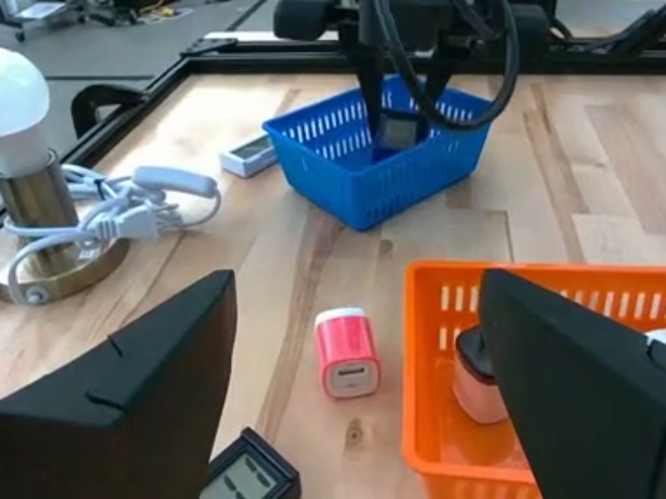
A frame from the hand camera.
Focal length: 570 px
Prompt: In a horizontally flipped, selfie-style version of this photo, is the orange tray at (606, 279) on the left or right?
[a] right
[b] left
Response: [b]

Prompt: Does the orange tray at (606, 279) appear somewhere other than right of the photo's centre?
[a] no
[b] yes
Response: [a]

